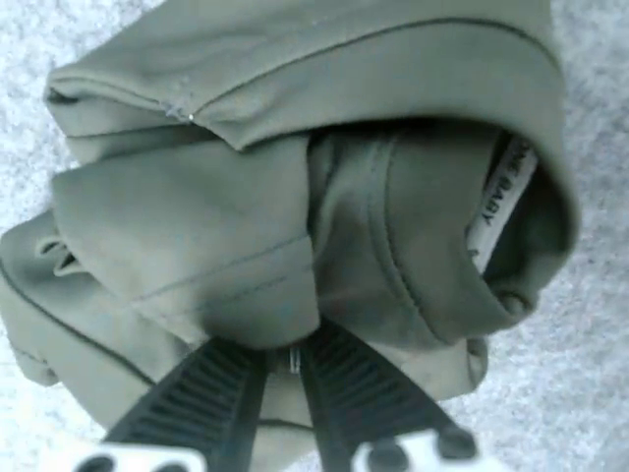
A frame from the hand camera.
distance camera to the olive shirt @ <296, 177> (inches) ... 4.9
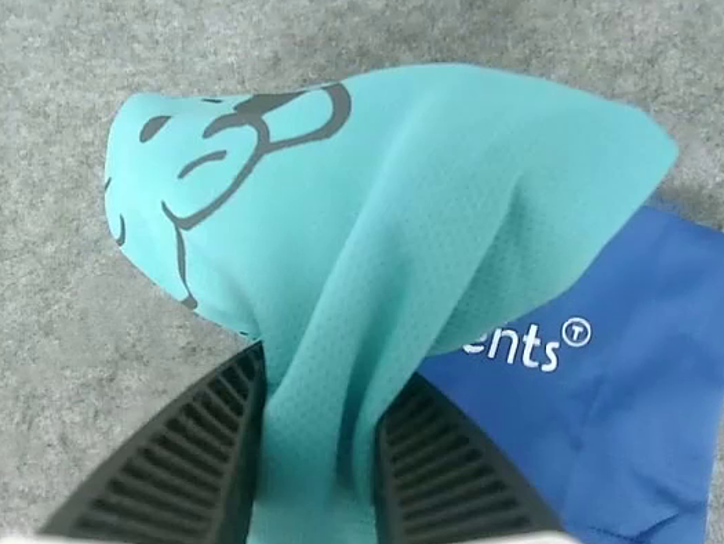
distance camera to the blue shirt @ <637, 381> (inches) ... 9.9
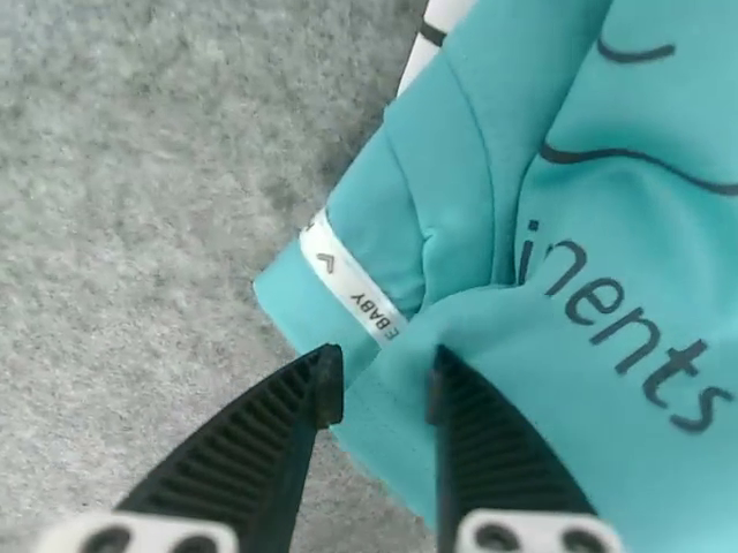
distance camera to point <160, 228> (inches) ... 6.9
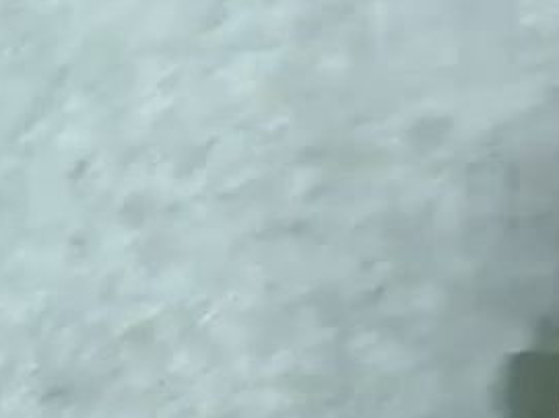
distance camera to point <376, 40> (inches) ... 10.8
